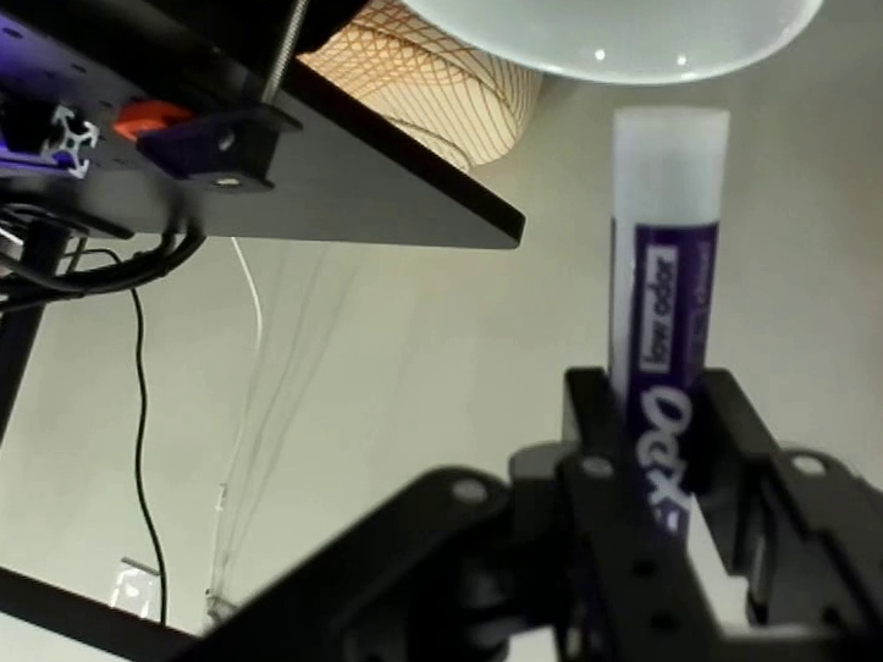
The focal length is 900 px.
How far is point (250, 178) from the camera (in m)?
0.31
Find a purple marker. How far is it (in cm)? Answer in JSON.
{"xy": [668, 139], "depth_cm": 14.3}
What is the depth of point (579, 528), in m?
0.11
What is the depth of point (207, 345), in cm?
170.3
